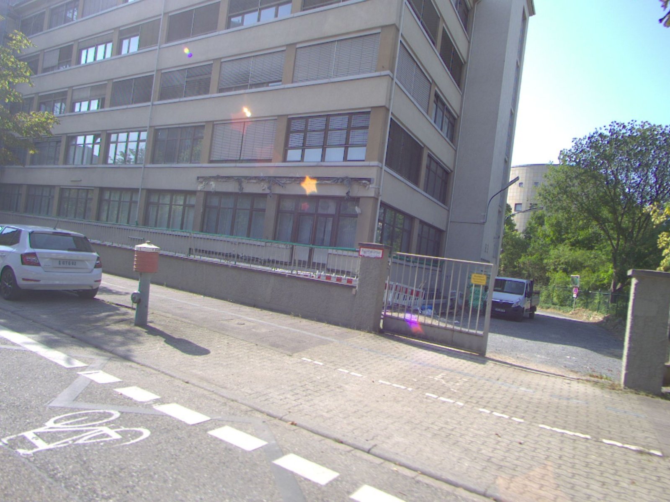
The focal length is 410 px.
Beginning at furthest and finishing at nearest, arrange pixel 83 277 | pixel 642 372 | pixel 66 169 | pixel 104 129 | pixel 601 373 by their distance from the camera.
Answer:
pixel 66 169
pixel 104 129
pixel 83 277
pixel 601 373
pixel 642 372

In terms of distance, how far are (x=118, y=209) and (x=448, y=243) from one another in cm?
2411

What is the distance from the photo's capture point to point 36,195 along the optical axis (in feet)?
124

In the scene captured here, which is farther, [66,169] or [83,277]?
[66,169]

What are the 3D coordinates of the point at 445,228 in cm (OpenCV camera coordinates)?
(792, -155, 2943)

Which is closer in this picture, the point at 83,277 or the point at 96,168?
the point at 83,277

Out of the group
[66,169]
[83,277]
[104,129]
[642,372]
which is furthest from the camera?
[66,169]

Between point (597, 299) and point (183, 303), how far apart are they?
107 ft

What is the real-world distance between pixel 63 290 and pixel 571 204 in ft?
112

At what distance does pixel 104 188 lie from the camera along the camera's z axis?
3182 cm

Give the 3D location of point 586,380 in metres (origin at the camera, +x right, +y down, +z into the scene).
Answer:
(4.50, 2.23, 7.26)

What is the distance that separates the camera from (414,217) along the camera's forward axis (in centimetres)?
2427

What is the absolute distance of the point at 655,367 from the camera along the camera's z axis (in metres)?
6.44

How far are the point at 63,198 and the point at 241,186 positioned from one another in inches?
802

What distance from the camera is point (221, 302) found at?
11.1 metres

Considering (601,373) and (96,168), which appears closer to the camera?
(601,373)

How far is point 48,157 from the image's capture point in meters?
37.2

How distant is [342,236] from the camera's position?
2098cm

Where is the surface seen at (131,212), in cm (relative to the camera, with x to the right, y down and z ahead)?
(-1470, -265, 3023)

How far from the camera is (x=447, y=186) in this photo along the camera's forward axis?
97.5 ft

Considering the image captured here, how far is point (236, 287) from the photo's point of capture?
11344 millimetres

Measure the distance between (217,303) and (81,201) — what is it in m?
29.4

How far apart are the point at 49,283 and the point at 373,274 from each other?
657 centimetres
